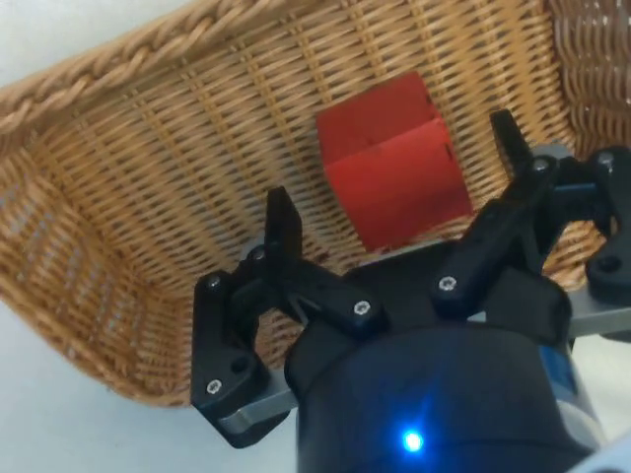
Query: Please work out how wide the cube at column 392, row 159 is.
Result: About 4.8 centimetres.
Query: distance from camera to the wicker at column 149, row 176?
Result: About 29.1 centimetres.
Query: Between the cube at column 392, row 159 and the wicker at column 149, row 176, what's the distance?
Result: About 12.7 centimetres.
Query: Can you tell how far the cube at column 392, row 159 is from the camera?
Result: About 22.7 centimetres.
